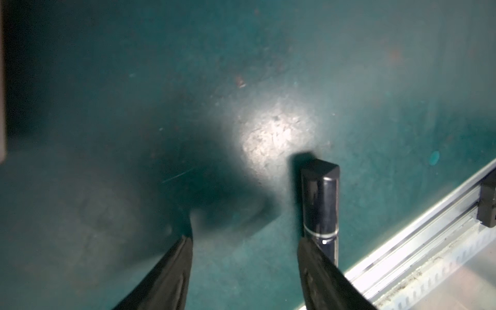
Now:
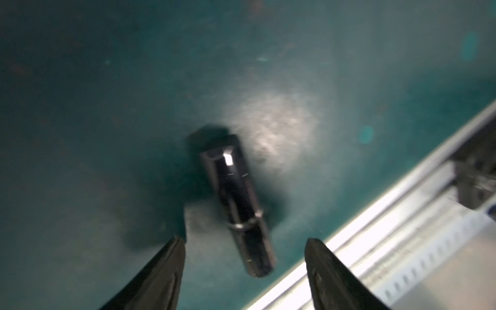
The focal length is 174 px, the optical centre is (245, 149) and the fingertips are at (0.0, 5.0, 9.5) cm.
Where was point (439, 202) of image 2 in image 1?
[465, 218]
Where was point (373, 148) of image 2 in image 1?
[435, 169]
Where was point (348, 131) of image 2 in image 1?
[424, 154]
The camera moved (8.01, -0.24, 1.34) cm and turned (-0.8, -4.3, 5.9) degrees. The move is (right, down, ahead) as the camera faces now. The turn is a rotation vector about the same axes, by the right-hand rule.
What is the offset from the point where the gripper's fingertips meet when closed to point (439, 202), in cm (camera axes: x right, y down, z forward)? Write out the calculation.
In image 1: (465, 218)
Lens distortion: small
Corrected for the turn = (465, 218) rotated by (0.8, 4.3, -5.9) degrees = (508, 197)
Shift in x = 508 - 439 = 69 px
Pixels from centre = 508 - 245 = 263 px
Depth = (focal length * move right - pixels from centre * move ahead) / shift = (174 * 8.01 - 263 * 1.34) / 69 = (1393.74 - 352.42) / 69 = 1041.32 / 69 = 15.1 cm
Right of the camera ~ 16.9 cm
Down from the camera ~ 4.3 cm
From the fingertips = (right, down, depth) - fingertips = (16.9, 4.3, 15.1) - (0.0, 5.0, 9.5) = (16.9, -0.7, 5.6) cm
Would the fingertips close on that exact spot? no
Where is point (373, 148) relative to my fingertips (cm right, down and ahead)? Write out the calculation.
In image 1: (435, 169)
Lens distortion: small
Corrected for the turn = (435, 169) rotated by (0.8, 4.3, -5.9) degrees = (467, 146)
Shift in x = 467 - 373 = 94 px
Pixels from centre = 467 - 245 = 222 px
Depth = (focal length * move right - pixels from centre * move ahead) / shift = (174 * 8.01 - 222 * 1.34) / 94 = (1393.74 - 297.48) / 94 = 1096.26 / 94 = 11.7 cm
Right of the camera = (x - centre x) * depth / focal length = (373 - 245) * 11.7 / 174 = 8.6 cm
Down from the camera = (y - centre y) * depth / focal length = (148 - 149) * 11.7 / 174 = -0.1 cm
From the fingertips = (right, down, depth) - fingertips = (8.6, -0.1, 11.7) - (0.0, 5.0, 9.5) = (8.6, -5.1, 2.2) cm
Would the fingertips close on that exact spot? no
